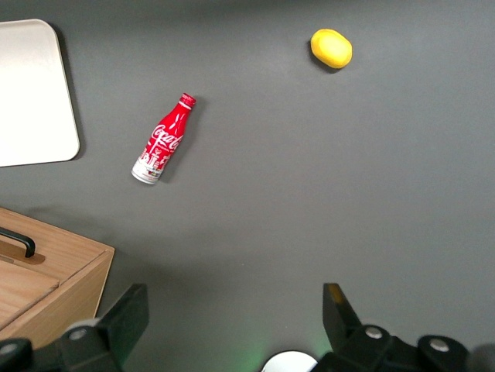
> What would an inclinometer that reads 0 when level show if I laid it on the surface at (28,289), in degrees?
86°.
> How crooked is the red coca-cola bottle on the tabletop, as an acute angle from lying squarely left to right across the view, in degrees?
56°.
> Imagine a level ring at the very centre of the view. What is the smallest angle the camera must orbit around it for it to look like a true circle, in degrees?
11°.
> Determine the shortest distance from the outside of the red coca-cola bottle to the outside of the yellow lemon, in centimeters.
23.6 cm.
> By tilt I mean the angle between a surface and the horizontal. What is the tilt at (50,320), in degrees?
90°.
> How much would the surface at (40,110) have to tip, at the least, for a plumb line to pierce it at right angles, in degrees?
0°.
